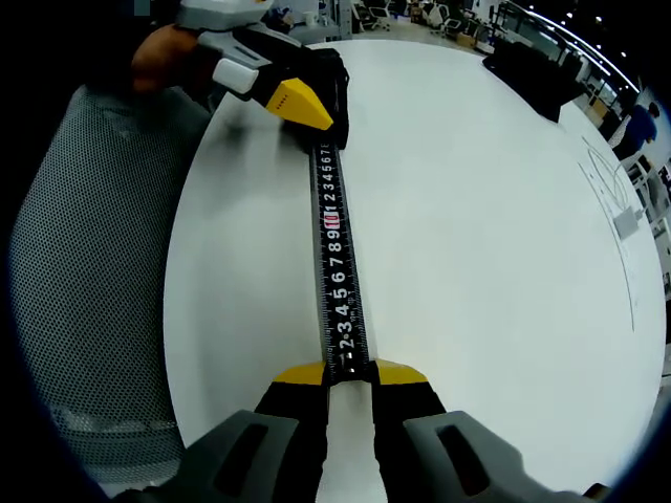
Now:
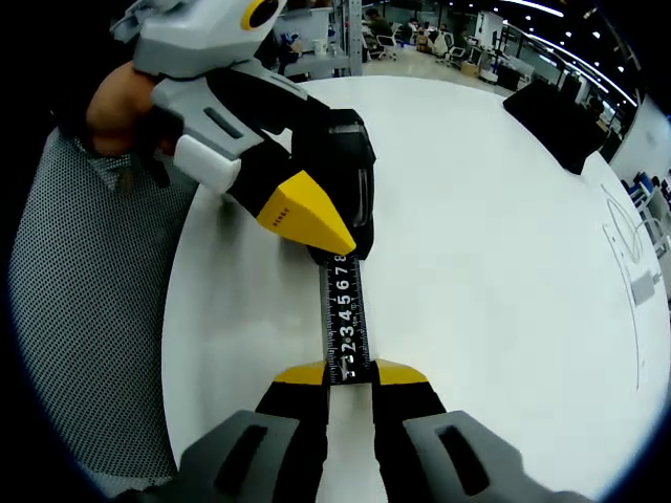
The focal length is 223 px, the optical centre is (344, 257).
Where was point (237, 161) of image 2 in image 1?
[256, 71]
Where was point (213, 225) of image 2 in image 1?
[225, 146]
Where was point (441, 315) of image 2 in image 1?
[414, 190]
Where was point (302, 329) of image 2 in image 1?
[298, 199]
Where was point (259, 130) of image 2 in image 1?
[269, 59]
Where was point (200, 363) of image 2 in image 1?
[208, 243]
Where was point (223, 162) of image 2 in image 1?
[248, 71]
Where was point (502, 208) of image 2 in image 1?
[470, 129]
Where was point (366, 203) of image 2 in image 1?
[346, 100]
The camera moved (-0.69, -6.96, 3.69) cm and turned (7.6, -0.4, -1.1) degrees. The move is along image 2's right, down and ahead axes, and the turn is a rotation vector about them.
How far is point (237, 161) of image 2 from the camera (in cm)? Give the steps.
In image 1: (256, 71)
Lens distortion: too large to triangulate
Estimated depth ≈ 8.3 cm
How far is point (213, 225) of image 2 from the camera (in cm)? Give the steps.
In image 1: (225, 146)
Lens distortion: too large to triangulate
Estimated depth ≈ 18.2 cm
